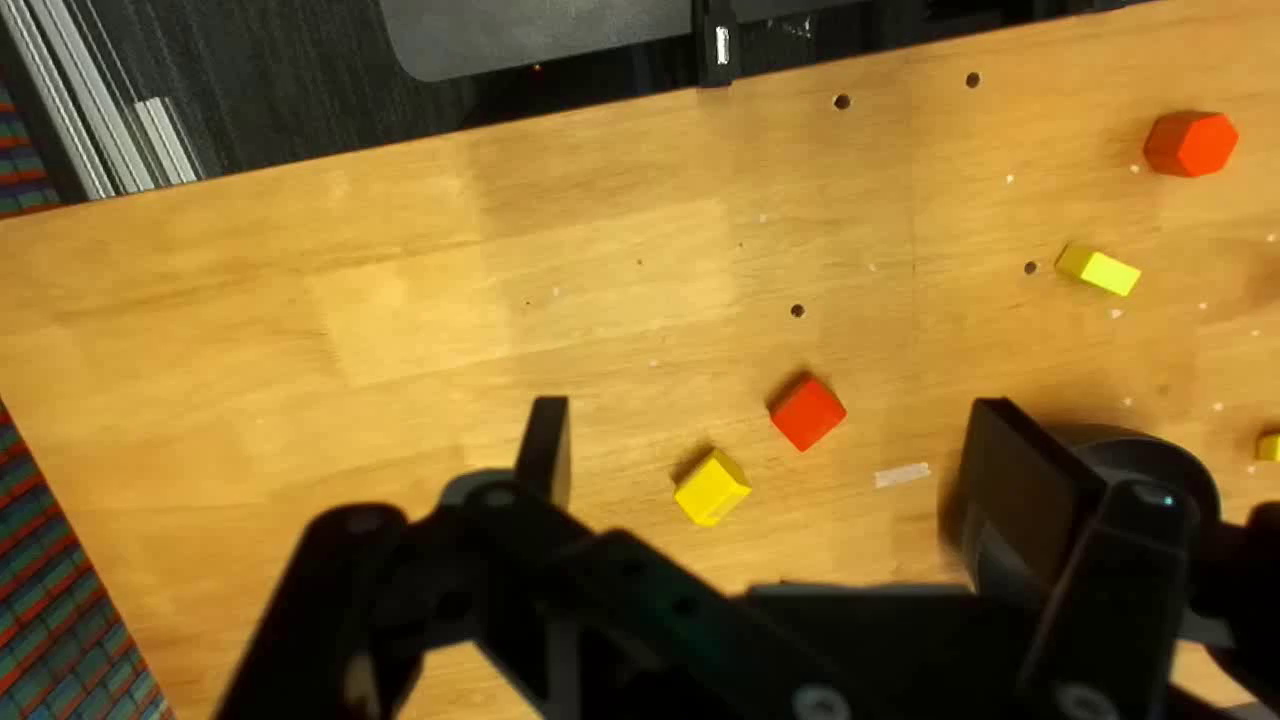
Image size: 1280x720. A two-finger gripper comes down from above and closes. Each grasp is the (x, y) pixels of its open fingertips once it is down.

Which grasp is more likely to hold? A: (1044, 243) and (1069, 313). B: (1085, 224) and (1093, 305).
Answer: B

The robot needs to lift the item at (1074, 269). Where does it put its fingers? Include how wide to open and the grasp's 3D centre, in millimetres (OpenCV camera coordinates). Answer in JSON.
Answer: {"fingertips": [[1071, 294], [1106, 239]], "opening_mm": 40, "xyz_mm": [293, -64, 484]}

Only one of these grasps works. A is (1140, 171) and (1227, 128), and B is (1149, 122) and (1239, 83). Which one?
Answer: A

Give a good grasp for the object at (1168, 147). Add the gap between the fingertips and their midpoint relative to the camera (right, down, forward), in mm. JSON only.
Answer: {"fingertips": [[1166, 192], [1197, 95]], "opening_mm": 59, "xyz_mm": [338, -138, 461]}

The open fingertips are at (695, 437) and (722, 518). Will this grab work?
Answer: Yes

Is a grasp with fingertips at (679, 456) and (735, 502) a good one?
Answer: Yes

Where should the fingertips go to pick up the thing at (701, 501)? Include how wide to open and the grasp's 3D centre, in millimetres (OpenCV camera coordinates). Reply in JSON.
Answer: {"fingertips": [[670, 456], [745, 502]], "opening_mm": 67, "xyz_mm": [46, 82, 522]}

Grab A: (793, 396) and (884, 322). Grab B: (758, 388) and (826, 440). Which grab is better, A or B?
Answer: B

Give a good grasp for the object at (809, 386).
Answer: [[760, 443], [850, 374]]

